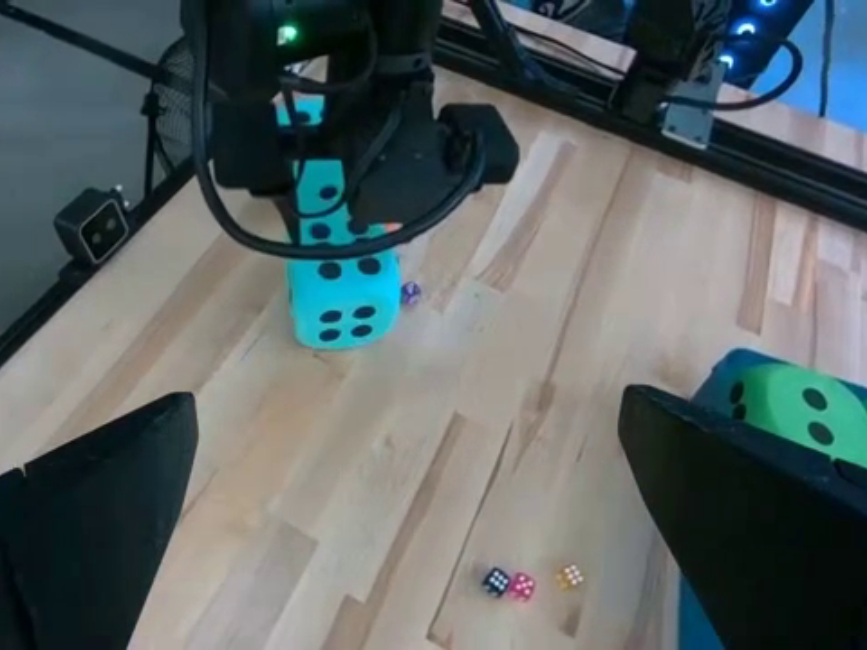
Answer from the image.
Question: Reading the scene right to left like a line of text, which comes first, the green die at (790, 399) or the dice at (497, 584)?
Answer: the green die

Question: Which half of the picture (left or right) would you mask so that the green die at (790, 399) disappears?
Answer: right

